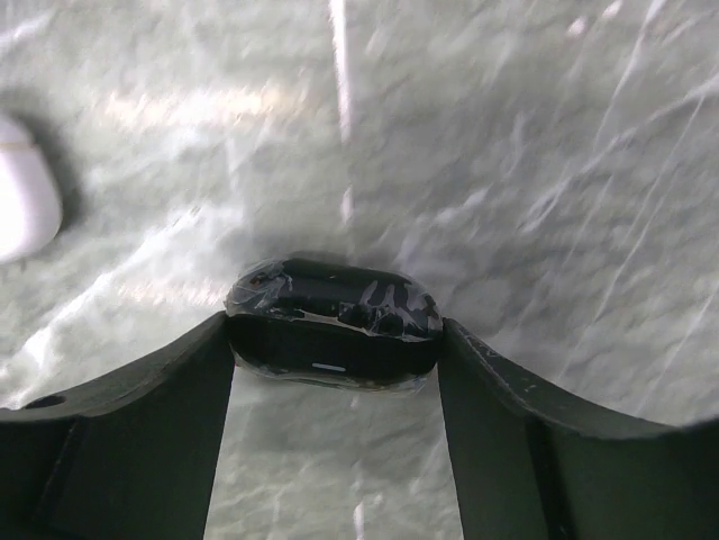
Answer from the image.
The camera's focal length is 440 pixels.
Input: Depth order question: does the spot at pixel (211, 295) come after the charging case near (331, 304) going away from the camera?
Output: Yep
Input: Nearer to camera: the spot at pixel (151, 227), or the spot at pixel (190, 462)?
Output: The spot at pixel (190, 462)
Input: Give the depth of the spot at pixel (179, 74) relative to the camera. No need to be exact. Don't use digits.
Output: One hundred thirty millimetres
Input: Find the distance between the spot at pixel (431, 498) and the camera. No need to be exact. Don't use digits.
Output: One hundred seventy-five millimetres
Input: Please report the distance between the lens and the spot at pixel (662, 208). No need to be exact. Don't use digits.
Output: One hundred forty-two millimetres
Input: How far is the spot at pixel (49, 95) from where the picture was taken? No need to be exact. Don't use digits.
Output: One hundred thirty-two millimetres
